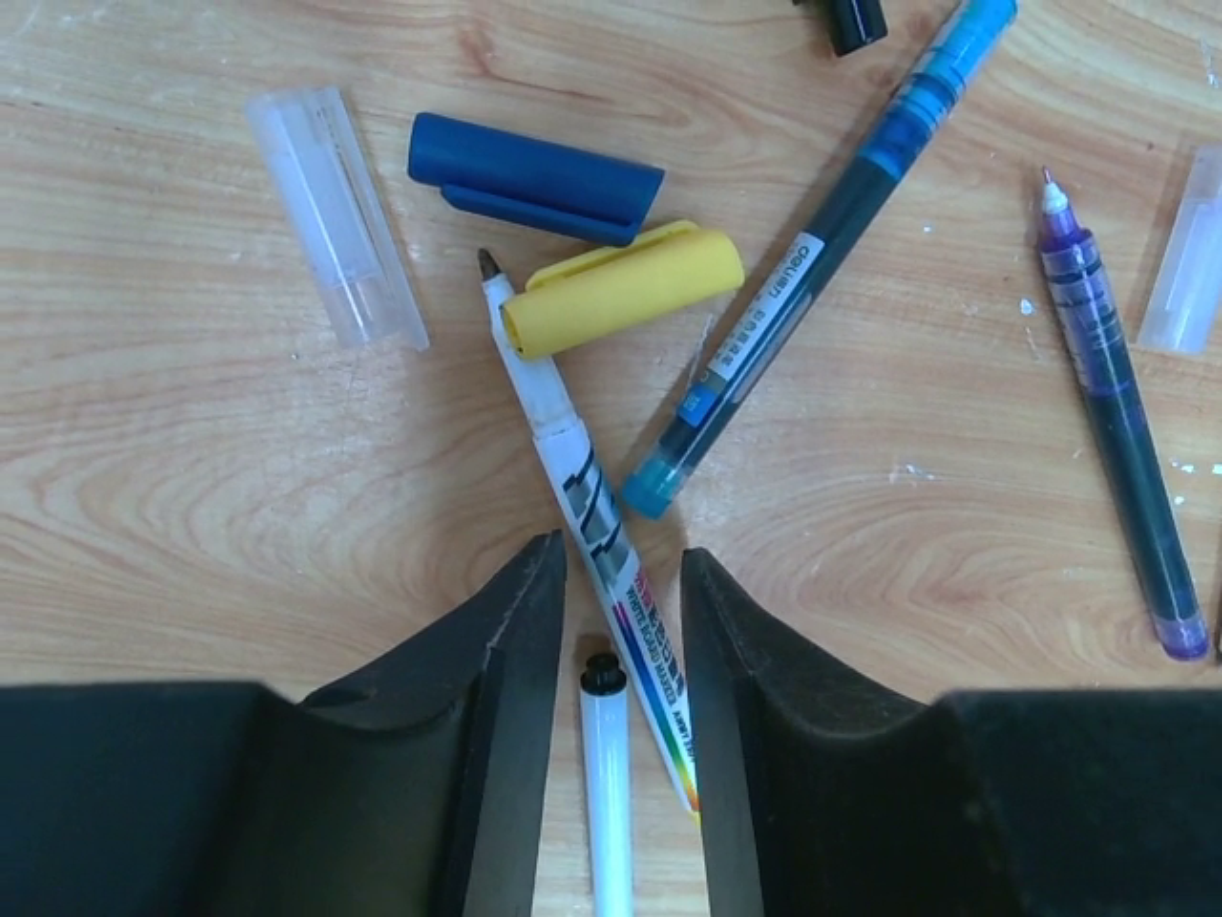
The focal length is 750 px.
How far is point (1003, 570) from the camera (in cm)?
17.0
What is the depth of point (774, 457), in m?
0.153
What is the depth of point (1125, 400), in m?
0.152
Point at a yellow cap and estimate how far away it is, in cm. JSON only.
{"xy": [621, 291], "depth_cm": 12.5}
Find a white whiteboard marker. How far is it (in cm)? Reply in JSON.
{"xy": [573, 469], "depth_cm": 13.7}
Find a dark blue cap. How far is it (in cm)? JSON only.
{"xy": [535, 176], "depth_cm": 12.1}
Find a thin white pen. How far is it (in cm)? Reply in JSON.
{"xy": [608, 803], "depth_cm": 16.4}
